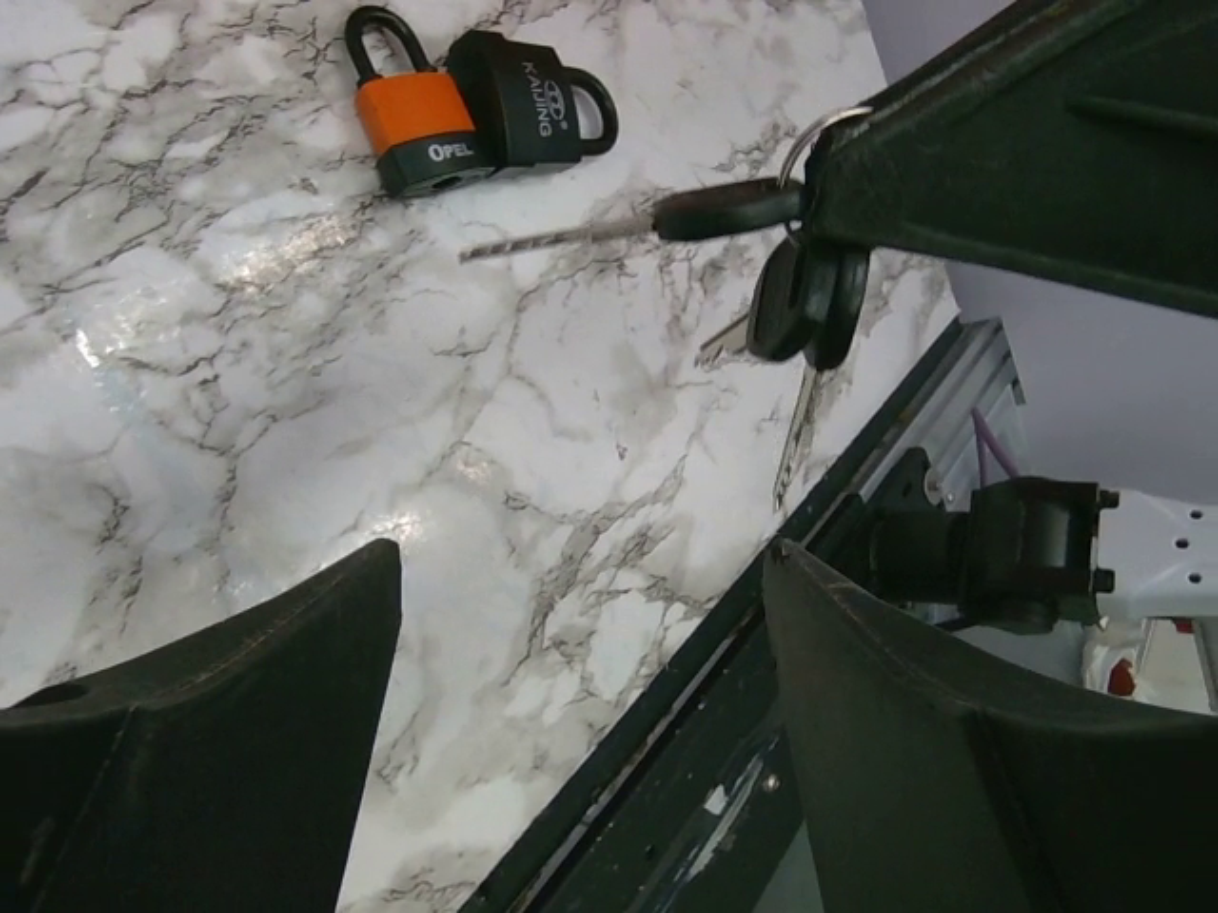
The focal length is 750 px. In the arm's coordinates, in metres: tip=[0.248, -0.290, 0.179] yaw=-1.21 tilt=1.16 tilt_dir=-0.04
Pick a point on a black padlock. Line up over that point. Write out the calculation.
Black padlock: pixel (518, 90)
Spot straight below the gripper: (298, 561)
Gap right in the picture: about 0.067 m
Gap up in the picture: about 0.196 m
Picture right, in the arm's axes = (cos(yaw), sin(yaw)) = (cos(-1.21), sin(-1.21)) = (0.353, -0.936)
Picture up, in the arm's axes = (-sin(yaw), cos(yaw)) = (0.936, 0.353)
Move = gap right * picture right + gap up * picture up = 0.067 * (0.353, -0.936) + 0.196 * (0.936, 0.353) = (0.207, 0.006) m
Target = tip + move = (0.248, -0.290) + (0.207, 0.006) = (0.455, -0.284) m
Distance to move = sqrt(0.207^2 + 0.006^2) = 0.207 m
Lined up before moving (within 0.02 m)? 0.207 >= 0.02, so no
